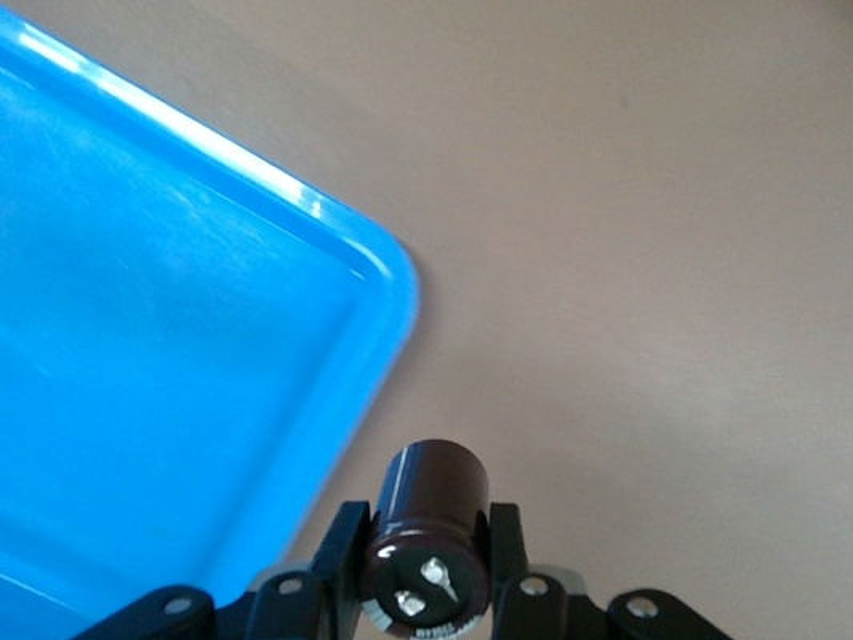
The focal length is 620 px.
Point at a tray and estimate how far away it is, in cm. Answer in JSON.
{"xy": [181, 324], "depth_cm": 29.4}
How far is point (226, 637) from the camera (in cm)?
11.0
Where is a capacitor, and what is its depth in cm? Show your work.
Pixel: (426, 575)
Edges: (370, 541), (485, 541)
Span in pixels = 485 - 370 = 115 px
True span ≈ 2.5 cm
Depth = focal length * true span / span in pixels = 620 * 2.5 / 115 = 13.5 cm
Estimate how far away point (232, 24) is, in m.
0.284
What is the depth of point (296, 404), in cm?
30.3
